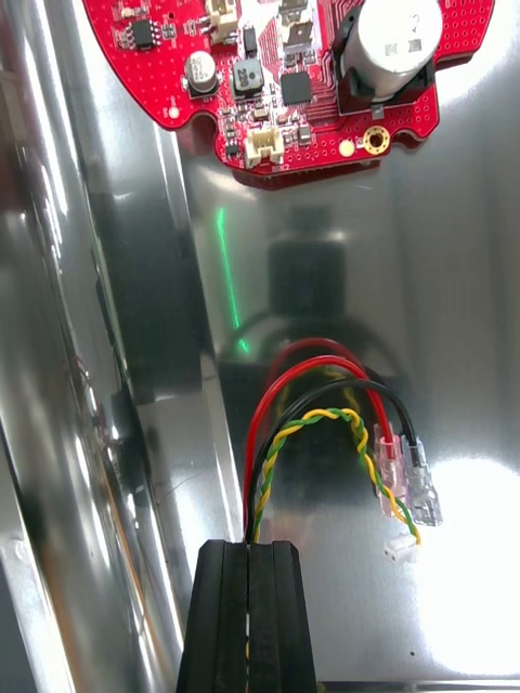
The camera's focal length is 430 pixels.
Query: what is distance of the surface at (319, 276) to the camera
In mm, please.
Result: Close to 112mm.
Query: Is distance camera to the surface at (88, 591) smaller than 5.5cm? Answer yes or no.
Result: no
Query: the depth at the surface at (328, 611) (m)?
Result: That's 0.130m.
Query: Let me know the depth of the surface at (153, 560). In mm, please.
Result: 133mm.
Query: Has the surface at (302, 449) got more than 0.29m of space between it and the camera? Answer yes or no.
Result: no
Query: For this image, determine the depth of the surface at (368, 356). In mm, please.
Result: That's 114mm.
